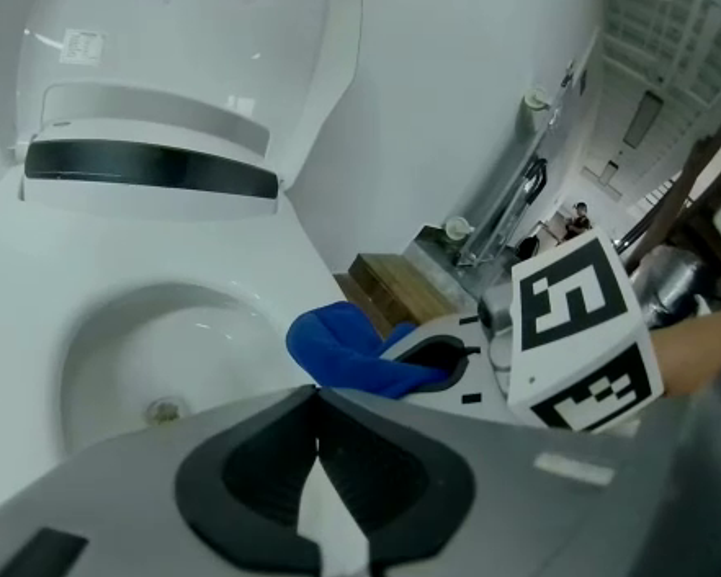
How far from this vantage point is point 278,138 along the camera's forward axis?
1.077 ft

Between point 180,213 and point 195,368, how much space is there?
26.8 cm

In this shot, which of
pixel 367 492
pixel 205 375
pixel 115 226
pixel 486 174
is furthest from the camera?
pixel 486 174

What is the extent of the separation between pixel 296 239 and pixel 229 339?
20.4 centimetres

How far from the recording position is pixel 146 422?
0.930 ft

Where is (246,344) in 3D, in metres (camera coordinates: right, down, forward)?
(-0.183, 0.095, 0.371)

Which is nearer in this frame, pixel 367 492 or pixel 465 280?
pixel 367 492

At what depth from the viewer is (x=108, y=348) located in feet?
0.732

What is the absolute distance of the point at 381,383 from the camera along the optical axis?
0.588 ft

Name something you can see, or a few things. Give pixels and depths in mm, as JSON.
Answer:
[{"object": "bowl", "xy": [147, 373], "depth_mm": 285}]

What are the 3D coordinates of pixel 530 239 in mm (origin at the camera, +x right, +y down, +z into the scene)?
(2963, -780, 3977)

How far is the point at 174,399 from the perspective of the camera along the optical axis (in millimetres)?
330

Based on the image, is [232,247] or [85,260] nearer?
[85,260]

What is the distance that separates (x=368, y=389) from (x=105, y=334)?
13.18 inches

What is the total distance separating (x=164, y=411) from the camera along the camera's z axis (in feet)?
1.045

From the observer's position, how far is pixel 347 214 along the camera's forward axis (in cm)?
80.7

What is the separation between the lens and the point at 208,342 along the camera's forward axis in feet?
1.146

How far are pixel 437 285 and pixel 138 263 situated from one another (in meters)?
1.206
